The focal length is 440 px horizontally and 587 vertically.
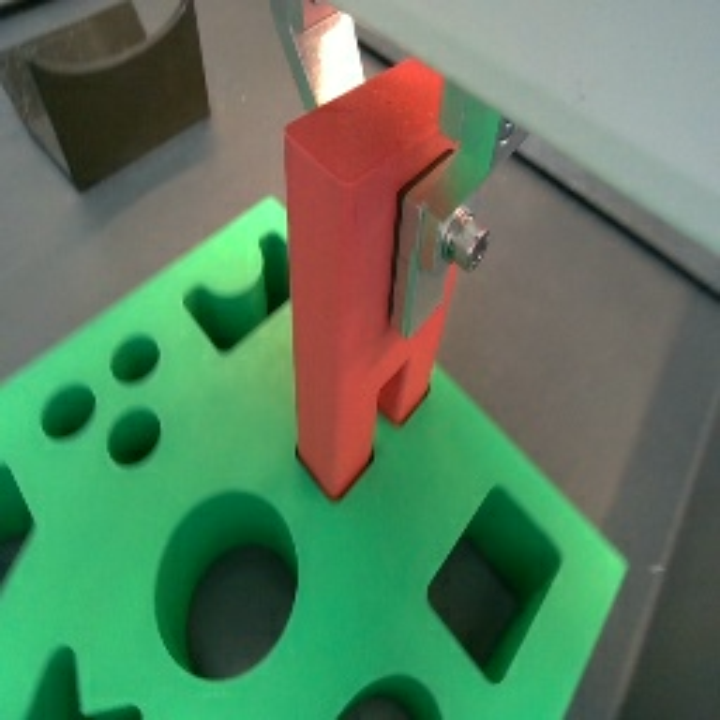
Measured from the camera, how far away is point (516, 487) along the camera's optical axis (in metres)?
0.192

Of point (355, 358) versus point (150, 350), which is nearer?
point (355, 358)

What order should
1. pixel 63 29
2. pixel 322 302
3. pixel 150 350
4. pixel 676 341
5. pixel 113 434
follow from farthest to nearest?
pixel 63 29
pixel 676 341
pixel 150 350
pixel 113 434
pixel 322 302

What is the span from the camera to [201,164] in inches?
13.82

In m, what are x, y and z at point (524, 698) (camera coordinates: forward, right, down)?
(0.147, 0.058, 0.085)

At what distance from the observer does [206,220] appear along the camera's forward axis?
1.059 ft

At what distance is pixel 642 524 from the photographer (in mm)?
241

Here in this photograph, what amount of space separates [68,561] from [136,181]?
0.245 metres

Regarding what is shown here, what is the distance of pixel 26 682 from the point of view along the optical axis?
142 mm

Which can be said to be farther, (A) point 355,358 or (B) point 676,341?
(B) point 676,341

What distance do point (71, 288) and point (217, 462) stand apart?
0.178 metres

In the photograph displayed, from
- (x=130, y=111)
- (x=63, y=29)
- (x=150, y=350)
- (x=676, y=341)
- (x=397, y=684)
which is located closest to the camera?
(x=397, y=684)

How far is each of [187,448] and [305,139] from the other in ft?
0.383

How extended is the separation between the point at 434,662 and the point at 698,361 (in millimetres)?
266

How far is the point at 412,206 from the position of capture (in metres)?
0.107

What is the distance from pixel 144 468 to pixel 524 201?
319 millimetres

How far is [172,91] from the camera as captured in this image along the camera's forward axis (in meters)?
0.345

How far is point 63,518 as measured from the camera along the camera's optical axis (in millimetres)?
167

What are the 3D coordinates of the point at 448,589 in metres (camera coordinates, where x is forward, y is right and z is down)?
(0.216, 0.048, 0.084)

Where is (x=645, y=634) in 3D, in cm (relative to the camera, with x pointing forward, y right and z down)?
(21.4, 14.4, 10.0)

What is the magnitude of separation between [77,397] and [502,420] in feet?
0.738

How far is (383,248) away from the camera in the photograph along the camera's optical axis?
4.65 inches

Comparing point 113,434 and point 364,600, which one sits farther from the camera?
point 113,434
